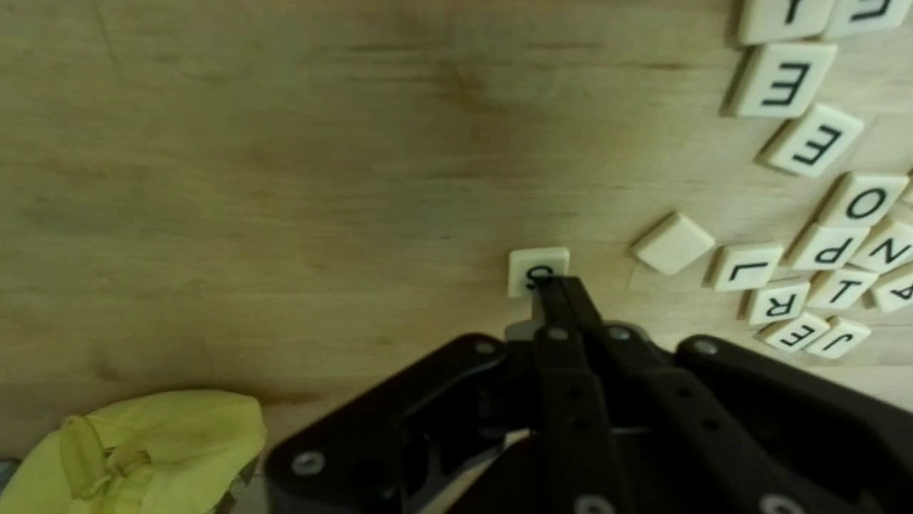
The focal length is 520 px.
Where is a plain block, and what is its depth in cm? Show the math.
Location: (674, 243)
Opposite edges: (648, 266), (699, 225)
Size in pixels = √((699 − 648)² + (266 − 225)²) = 65 px
True size ≈ 2.0 cm
Distance from the camera = focal length × true size / size in pixels = 520 × 2.0 / 65 = 16.0 cm
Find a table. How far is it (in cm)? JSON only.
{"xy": [343, 214], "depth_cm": 14.9}
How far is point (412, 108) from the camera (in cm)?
12.9
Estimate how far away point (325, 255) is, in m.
0.159
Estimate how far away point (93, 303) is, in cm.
16.4
